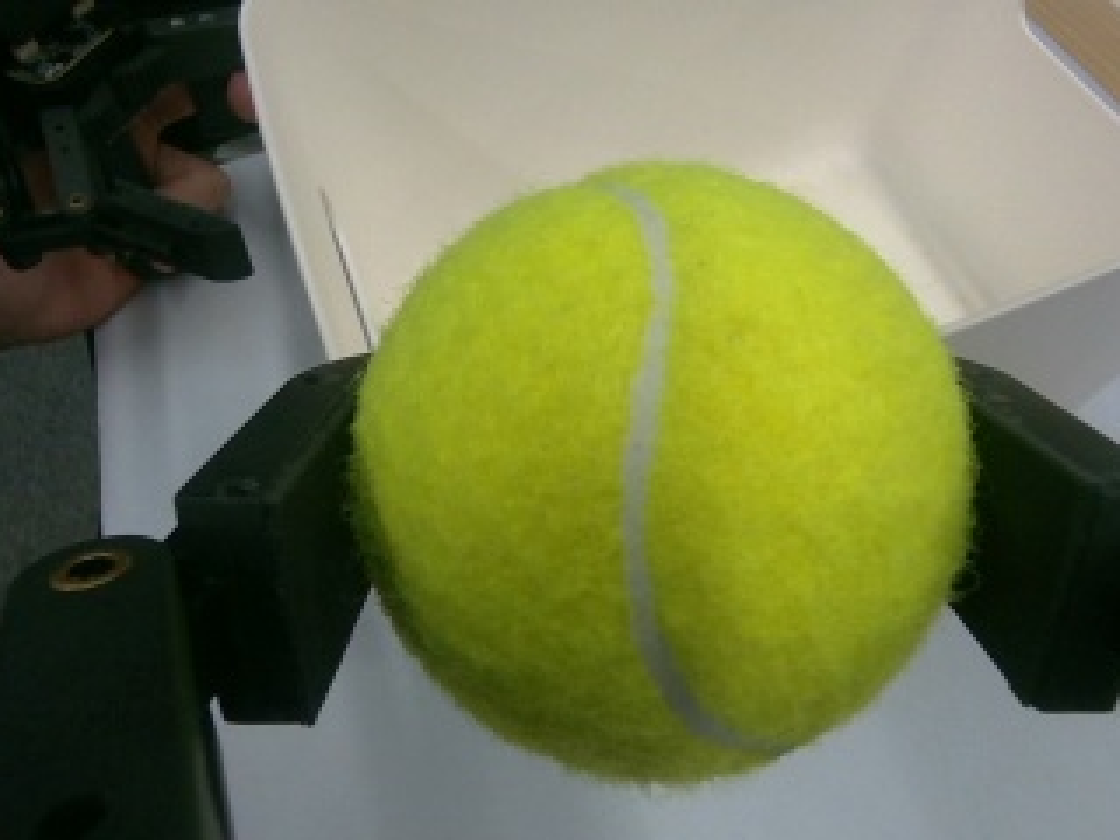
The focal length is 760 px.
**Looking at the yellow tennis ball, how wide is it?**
2.4 in

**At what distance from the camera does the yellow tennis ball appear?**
2.6 in

